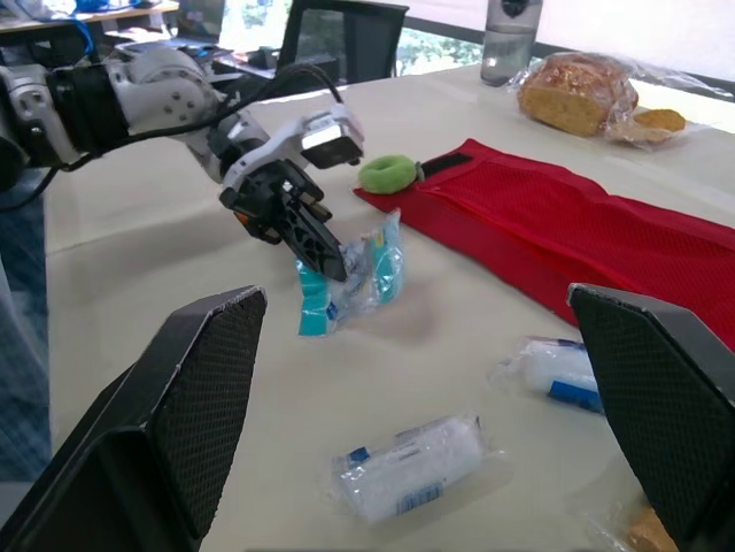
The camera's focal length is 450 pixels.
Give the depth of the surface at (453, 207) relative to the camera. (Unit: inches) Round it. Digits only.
16
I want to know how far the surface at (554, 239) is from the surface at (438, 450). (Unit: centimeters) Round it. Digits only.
23
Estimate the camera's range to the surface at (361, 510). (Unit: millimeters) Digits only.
207
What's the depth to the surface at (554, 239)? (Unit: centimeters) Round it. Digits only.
37
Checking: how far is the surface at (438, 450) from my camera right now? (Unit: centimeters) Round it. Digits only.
21
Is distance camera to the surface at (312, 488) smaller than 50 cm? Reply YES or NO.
YES
